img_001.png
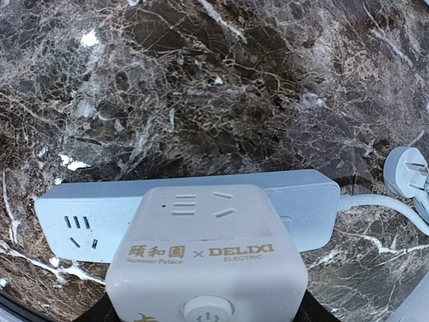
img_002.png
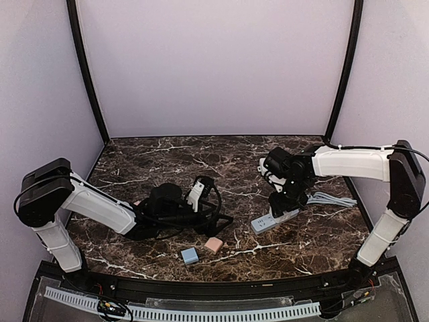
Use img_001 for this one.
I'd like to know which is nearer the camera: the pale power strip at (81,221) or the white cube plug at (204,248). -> white cube plug
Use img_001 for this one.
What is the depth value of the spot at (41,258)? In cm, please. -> 15.0
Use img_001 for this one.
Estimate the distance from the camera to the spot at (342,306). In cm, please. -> 18.6
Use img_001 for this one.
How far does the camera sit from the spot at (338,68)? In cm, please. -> 11.5
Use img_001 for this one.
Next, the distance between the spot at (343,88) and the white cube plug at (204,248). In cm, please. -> 12.3
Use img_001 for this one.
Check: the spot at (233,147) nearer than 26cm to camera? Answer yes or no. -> yes
